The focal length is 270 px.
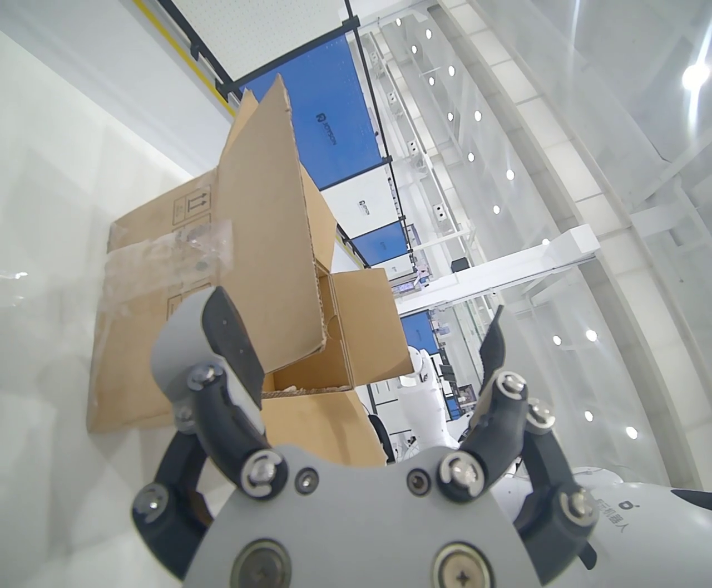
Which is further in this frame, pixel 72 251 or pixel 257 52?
pixel 257 52

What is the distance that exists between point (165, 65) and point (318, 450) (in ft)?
7.11

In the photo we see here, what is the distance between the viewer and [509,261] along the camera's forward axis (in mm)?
4854

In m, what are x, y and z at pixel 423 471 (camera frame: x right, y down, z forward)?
(0.014, 0.042, 0.061)

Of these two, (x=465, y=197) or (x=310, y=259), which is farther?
(x=465, y=197)

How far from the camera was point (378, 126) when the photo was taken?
2.65 meters

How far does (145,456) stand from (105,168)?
1.139 feet

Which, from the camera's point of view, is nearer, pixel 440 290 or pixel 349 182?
pixel 349 182

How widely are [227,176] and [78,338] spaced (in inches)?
8.42

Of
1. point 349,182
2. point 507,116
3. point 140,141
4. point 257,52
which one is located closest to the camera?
point 140,141

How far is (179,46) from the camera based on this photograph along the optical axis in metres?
1.59

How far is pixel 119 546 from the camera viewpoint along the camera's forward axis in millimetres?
211

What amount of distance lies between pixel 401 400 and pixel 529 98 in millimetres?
6160

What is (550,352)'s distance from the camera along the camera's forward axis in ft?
18.64

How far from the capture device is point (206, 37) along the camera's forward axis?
1.65m

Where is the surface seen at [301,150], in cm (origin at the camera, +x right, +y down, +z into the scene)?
(-61.4, -144.5, 263.5)

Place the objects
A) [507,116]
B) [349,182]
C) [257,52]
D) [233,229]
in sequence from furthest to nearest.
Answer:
1. [507,116]
2. [349,182]
3. [257,52]
4. [233,229]

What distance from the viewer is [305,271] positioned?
0.17 m

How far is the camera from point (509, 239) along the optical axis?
5.84 m

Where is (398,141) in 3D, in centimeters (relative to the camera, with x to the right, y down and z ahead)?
(87.2, -368.1, 633.8)

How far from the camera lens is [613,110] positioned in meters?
3.36

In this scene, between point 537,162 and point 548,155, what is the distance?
1.368 ft

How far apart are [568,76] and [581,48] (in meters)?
0.45
